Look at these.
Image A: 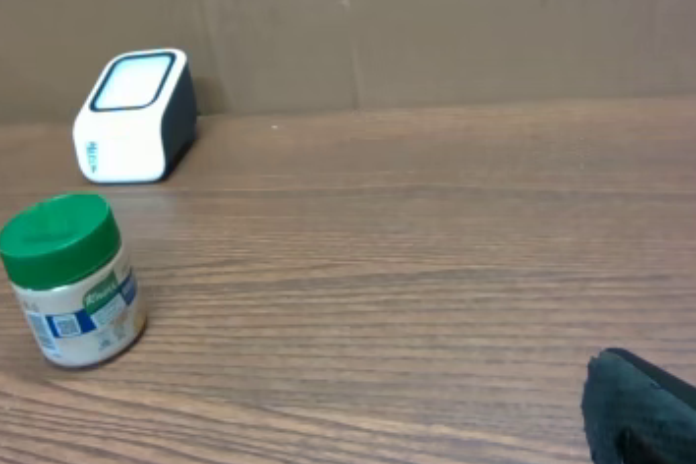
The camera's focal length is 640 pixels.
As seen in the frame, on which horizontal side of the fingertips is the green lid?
left
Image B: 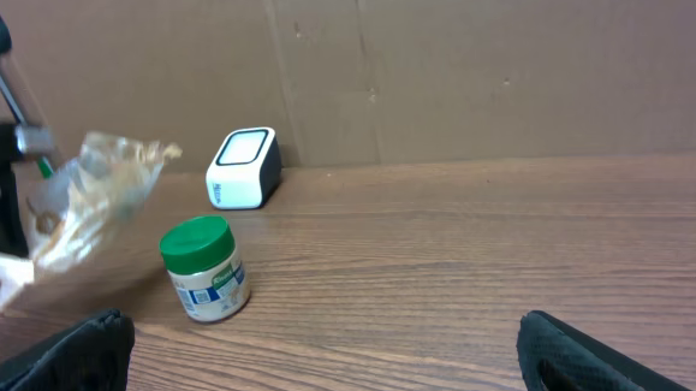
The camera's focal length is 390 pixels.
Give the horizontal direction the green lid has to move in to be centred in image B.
right
